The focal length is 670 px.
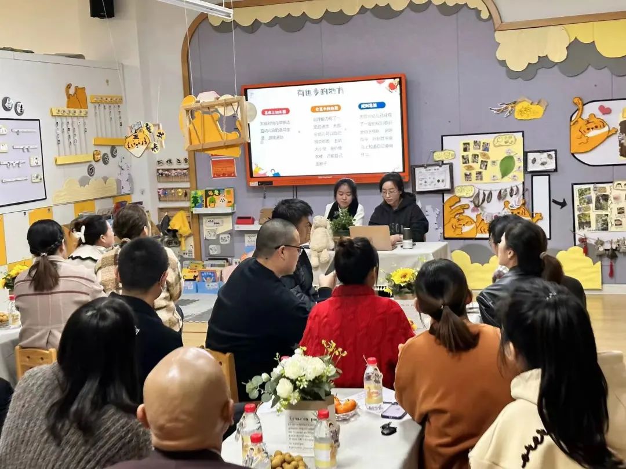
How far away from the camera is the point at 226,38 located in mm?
8000

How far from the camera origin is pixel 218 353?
10.4ft

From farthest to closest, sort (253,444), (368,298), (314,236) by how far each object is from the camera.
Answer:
(314,236), (368,298), (253,444)

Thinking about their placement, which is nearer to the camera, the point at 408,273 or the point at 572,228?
the point at 408,273

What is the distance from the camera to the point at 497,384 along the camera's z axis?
2.35m

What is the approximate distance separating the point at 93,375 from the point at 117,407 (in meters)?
0.12

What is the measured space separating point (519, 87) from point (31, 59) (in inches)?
197

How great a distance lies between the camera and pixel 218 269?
26.4 feet

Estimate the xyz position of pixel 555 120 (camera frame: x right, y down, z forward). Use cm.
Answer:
(251, -118, 697)

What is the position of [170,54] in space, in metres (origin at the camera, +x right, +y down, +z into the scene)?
(-1.75, -2.20, 8.23)

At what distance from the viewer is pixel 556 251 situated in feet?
23.4

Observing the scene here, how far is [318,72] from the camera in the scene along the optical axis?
25.3ft

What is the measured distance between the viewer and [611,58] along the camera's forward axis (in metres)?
6.70

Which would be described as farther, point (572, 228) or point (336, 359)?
point (572, 228)

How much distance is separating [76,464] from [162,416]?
1.82ft

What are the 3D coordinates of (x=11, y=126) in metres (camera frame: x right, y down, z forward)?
(-2.86, -1.02, 6.39)

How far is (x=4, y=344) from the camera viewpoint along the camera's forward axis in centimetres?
424

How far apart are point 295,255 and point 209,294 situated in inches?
190

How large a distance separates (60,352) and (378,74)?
6.01 m

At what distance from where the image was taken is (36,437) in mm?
1944

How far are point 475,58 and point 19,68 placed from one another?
4.64 meters

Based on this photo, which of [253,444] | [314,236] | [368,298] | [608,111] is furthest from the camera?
[608,111]

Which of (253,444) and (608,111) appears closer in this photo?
(253,444)
